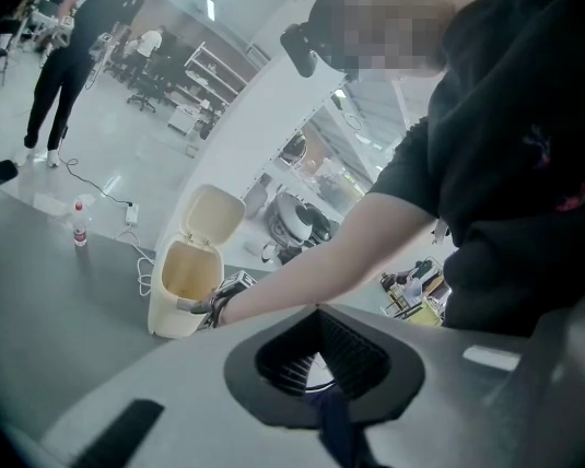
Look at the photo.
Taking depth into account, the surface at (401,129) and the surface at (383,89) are 37.7 centimeters apart.
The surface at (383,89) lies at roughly 73.3 centimeters from the camera.
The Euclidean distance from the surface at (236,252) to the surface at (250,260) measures 14.7 centimeters.
